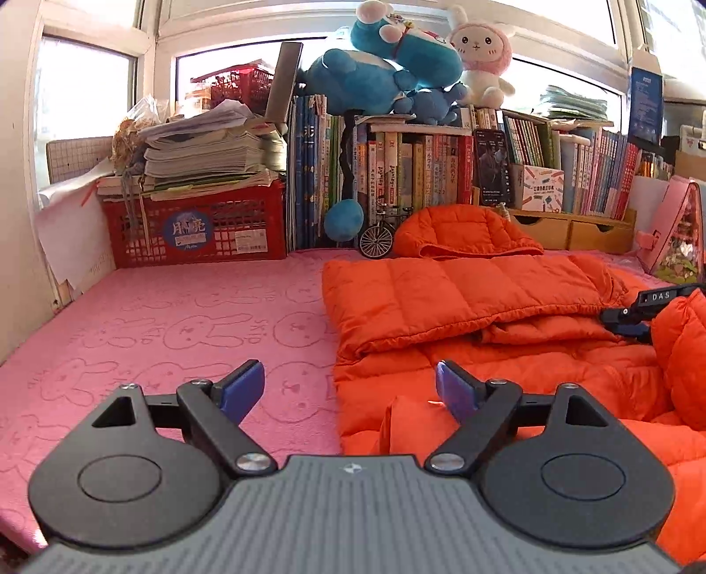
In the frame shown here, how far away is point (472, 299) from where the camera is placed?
289mm

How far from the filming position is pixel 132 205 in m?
0.485

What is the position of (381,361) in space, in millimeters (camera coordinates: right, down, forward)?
(23, 59, 253)

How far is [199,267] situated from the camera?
1.761 feet

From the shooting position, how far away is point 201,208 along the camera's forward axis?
53.4 centimetres

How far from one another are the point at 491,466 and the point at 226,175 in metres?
0.524

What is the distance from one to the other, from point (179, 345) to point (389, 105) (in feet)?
1.746

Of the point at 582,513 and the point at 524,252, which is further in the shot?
the point at 524,252

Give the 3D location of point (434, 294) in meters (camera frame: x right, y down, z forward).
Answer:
(0.077, 0.008, 0.300)

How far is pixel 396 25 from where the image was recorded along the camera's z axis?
47.8 centimetres

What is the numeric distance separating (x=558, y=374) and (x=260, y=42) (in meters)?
0.860

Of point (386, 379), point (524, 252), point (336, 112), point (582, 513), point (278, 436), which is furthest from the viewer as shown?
point (336, 112)

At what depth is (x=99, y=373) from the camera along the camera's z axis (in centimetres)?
25.5

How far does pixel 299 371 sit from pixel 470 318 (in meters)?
0.155

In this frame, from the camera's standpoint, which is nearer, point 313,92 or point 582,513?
point 582,513

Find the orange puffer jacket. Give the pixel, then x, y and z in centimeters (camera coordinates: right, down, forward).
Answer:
(464, 301), at (10.2, 1.4, 28.9)

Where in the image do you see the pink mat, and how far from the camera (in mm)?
(177, 330), 341 mm

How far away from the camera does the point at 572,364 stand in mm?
238

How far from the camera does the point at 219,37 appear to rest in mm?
584
